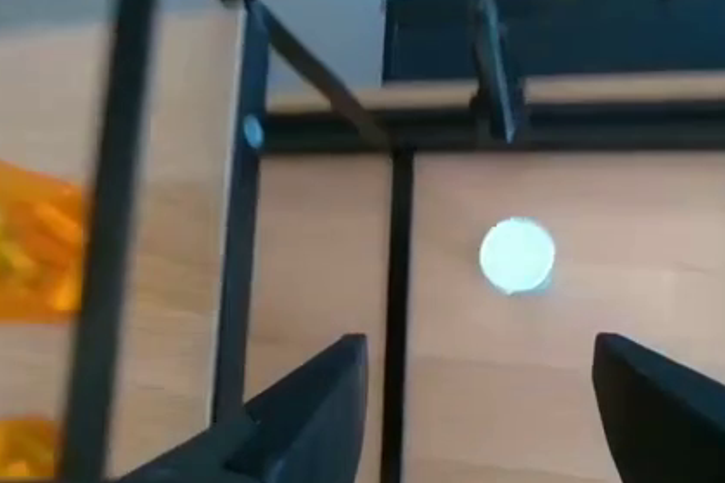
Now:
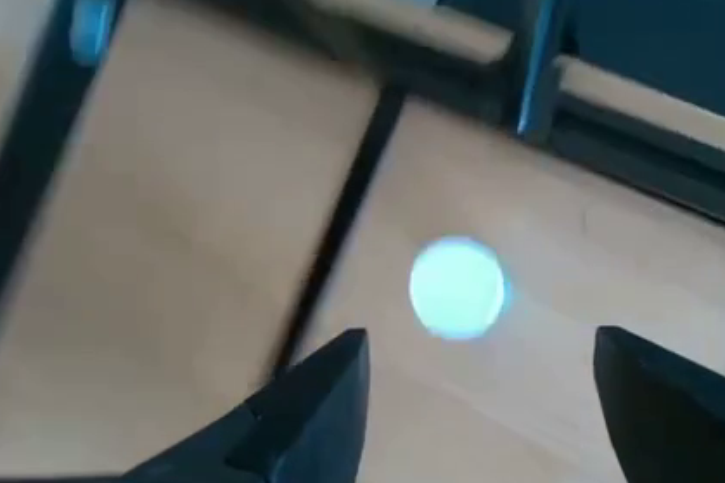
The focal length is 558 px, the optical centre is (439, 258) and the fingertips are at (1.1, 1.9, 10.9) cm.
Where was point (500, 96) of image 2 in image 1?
[486, 122]
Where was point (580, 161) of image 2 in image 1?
[564, 147]
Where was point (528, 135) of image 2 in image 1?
[517, 143]
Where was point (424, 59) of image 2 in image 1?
[420, 120]
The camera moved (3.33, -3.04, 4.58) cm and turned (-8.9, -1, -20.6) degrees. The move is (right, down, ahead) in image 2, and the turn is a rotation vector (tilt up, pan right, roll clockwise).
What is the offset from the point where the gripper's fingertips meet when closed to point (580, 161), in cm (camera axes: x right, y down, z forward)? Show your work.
Same point in image 1: (564, 147)
Lens distortion: small
With the camera's turn undone = (564, 147) rotated by (8.9, 1, 20.6) degrees = (627, 111)
Disparity in y = 111 - 161 = -50 px
Pixels from centre = 111 - 258 = -147 px
Depth = (focal length × move down - pixels from centre × move ahead) / disparity = (558 × (-3.04) - (-147) × 4.58) / (-50) = (-1696.32 - (-673.26)) / (-50) = -1023.06 / (-50) = 20.5 cm
Right of the camera = (x - centre x) × depth / focal length = (580 - 439) × 20.5 / 558 = 5.2 cm
Down from the camera = (y - centre y) × depth / focal length = (161 - 258) × 20.5 / 558 = -3.6 cm
Offset = (right, down, depth) - fingertips = (5.2, -3.6, 20.5) - (1.1, 1.9, 10.9) = (4.1, -5.5, 9.6) cm
Is that point where the fingertips would close? no
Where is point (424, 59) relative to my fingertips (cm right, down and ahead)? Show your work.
Same point in image 1: (420, 120)
Lens distortion: small
With the camera's turn undone = (420, 120) rotated by (8.9, 1, 20.6) degrees = (497, 29)
Disparity in x = 497 - 424 = 73 px
Pixels from centre = 497 - 439 = 58 px
Depth = (focal length × move right - pixels from centre × move ahead) / disparity = (558 × 3.33 - 58 × 4.58) / 73 = (1858.14 - 265.64) / 73 = 1592.5 / 73 = 21.8 cm
Right of the camera = (x - centre x) × depth / focal length = (424 - 439) × 21.8 / 558 = -0.6 cm
Down from the camera = (y - centre y) × depth / focal length = (59 - 258) × 21.8 / 558 = -7.8 cm
Offset = (right, down, depth) - fingertips = (-0.6, -7.8, 21.8) - (1.1, 1.9, 10.9) = (-1.7, -9.7, 10.9) cm
Is that point where the fingertips would close? no
